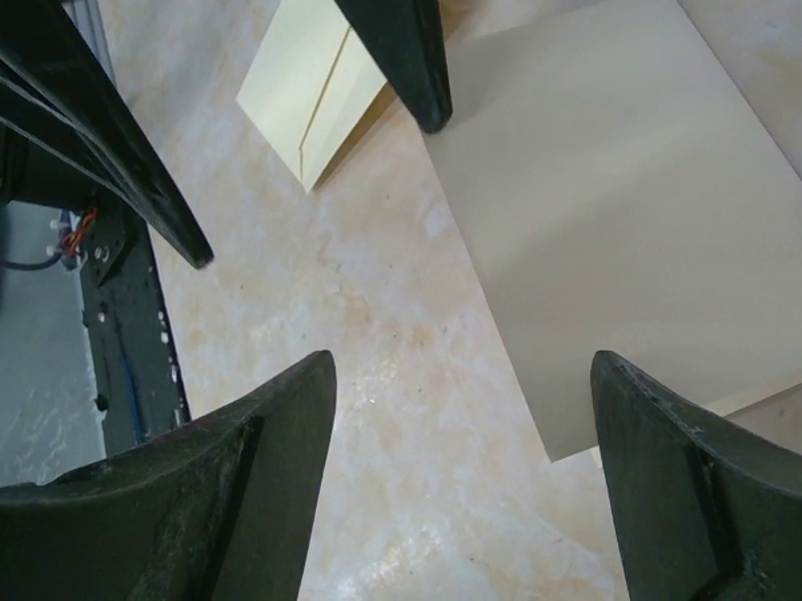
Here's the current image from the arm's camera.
What would you say the width of the paper near 656,248 is?
Something like 0.10 meters.

